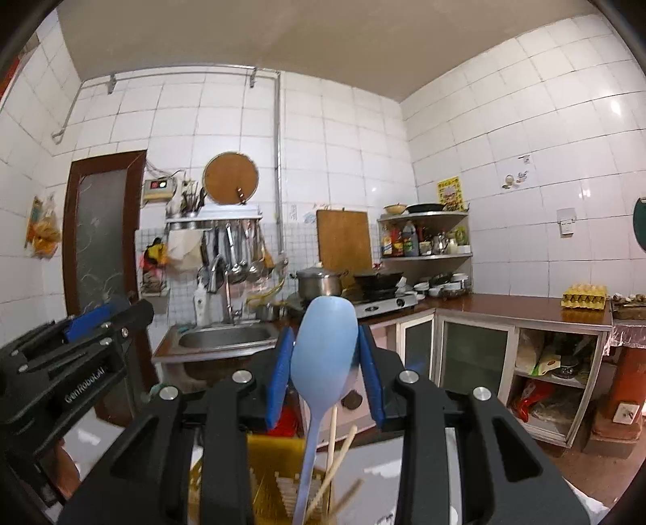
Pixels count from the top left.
Q: Tell me if the spot at pixel (x=273, y=365) is farther away than the spot at pixel (x=431, y=261). (yes/no)
A: No
Q: Tell me if the spot at pixel (x=494, y=336) is farther away than the spot at pixel (x=368, y=163). (yes/no)
A: No
Q: Tell me if the spot at pixel (x=399, y=196) is farther away than the spot at pixel (x=179, y=250). (yes/no)
A: Yes
Q: Is the spot at pixel (x=403, y=135) in excess of 4.2 feet from the lens? (yes/no)
A: Yes
Q: What's the distance between the spot at pixel (x=368, y=163) and the spot at pixel (x=431, y=261), in feet? Roughly is fine. Reply in plain English.
A: The direct distance between the spot at pixel (x=368, y=163) and the spot at pixel (x=431, y=261) works out to 3 feet.
Q: What's the length of the vector from the spot at pixel (x=403, y=135) to the spot at pixel (x=494, y=336), in feet? Roughly is fine. Reply in plain English.
A: Straight-line distance, the spot at pixel (x=403, y=135) to the spot at pixel (x=494, y=336): 7 feet.
